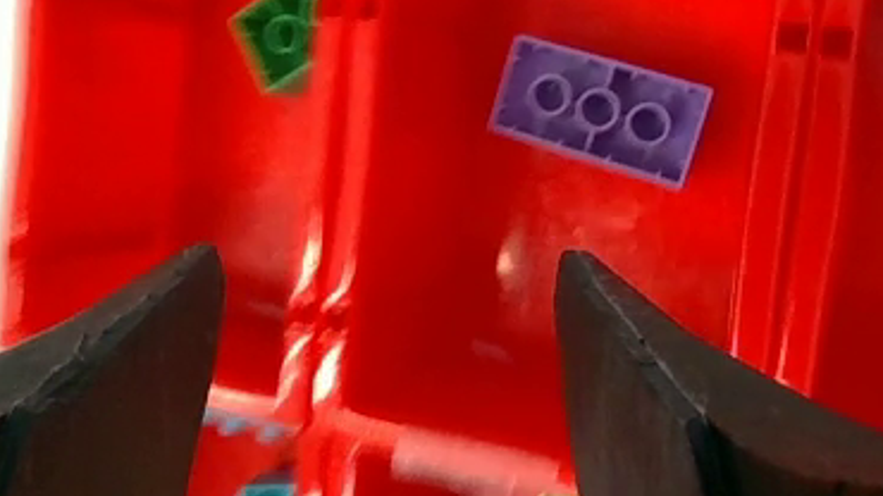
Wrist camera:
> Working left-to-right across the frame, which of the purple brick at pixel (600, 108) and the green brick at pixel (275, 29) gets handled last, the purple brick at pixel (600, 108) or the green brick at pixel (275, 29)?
the purple brick
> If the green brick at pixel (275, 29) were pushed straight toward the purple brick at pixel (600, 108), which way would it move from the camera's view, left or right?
right
